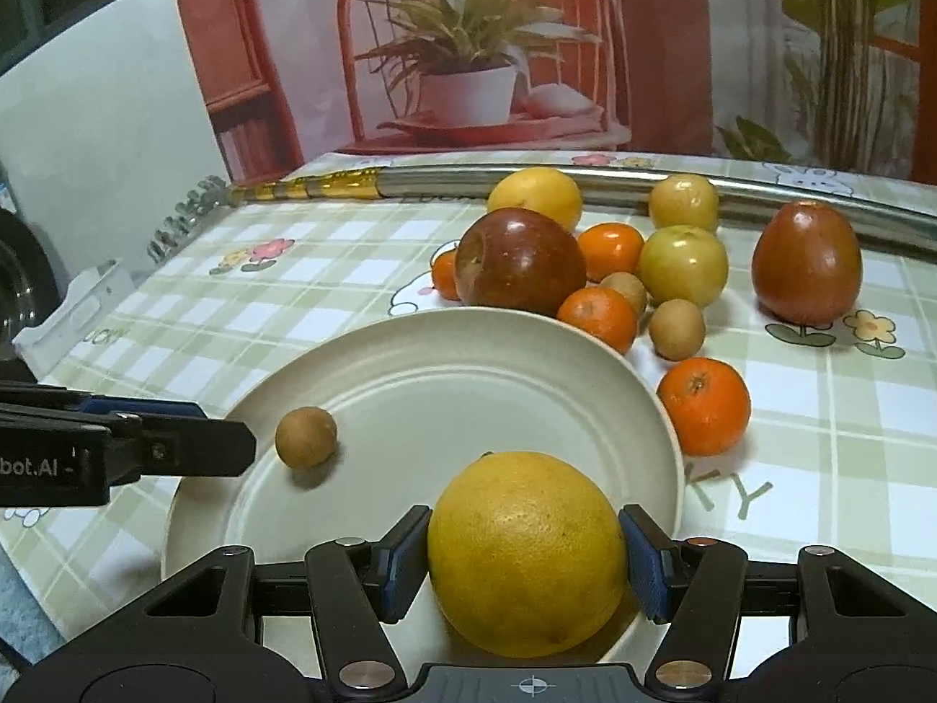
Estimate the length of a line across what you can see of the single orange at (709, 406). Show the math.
Real size ≈ 3.9 cm
Endpoints: (688, 358), (728, 450)
Size in pixels = √((728 − 688)² + (450 − 358)²) = 100 px
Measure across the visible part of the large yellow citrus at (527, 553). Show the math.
Real size ≈ 4.5 cm
Endpoints: (429, 563), (624, 545)
Size in pixels = √((624 − 429)² + (563 − 545)²) = 196 px
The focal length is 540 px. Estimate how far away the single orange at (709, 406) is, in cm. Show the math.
Distance = focal length × real size / size in pixels = 540 × 3.9 / 100 = 21.1 cm
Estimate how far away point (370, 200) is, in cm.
47.5
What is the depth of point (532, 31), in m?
0.601
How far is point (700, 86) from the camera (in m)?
0.597
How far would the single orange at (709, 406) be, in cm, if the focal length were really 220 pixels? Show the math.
Distance = focal length × real size / size in pixels = 220 × 3.9 / 100 = 8.6 cm
